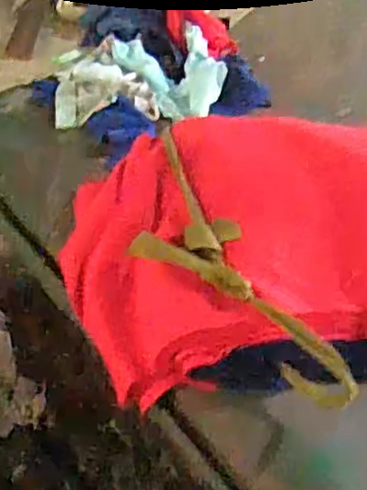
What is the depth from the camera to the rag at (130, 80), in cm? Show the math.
Edge pixels: (57, 81), (227, 67)
True size across the line of sight ≈ 24.1 cm
Size in the image = √((227 − 57)² + (81 − 67)²) = 171 px
Focal length ≈ 630 px
Depth = focal length × true size ÷ size in the image = 630 × 24.1 ÷ 171 = 88.8 cm
